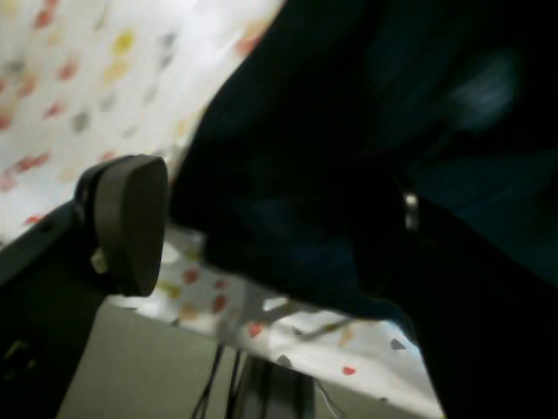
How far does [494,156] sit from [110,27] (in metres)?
0.182

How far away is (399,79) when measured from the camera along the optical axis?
0.136m

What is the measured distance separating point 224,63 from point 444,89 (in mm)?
95

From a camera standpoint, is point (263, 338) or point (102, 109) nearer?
point (102, 109)

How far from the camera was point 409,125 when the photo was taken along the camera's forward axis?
14.4 cm

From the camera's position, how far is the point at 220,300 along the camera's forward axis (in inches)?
7.30

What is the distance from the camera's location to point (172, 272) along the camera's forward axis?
7.15 inches

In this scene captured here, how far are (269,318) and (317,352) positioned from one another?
0.037 meters

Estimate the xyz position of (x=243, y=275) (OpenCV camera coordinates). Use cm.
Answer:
(-2.1, 3.7, 18.0)

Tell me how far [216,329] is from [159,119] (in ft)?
0.409

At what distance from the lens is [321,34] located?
13.2 centimetres

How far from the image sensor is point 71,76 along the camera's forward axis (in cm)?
14.9

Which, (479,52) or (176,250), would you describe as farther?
(176,250)

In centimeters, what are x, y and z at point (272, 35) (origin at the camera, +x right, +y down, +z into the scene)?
(-0.3, -7.3, 13.4)

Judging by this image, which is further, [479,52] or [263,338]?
[263,338]

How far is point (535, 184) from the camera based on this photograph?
149 mm

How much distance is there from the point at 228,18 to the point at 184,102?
0.041m

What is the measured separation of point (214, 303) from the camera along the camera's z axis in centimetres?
18.6

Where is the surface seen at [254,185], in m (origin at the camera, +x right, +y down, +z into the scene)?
(-0.012, -0.012, 0.154)

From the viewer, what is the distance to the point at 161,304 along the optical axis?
0.617ft

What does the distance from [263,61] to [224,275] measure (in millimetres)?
113
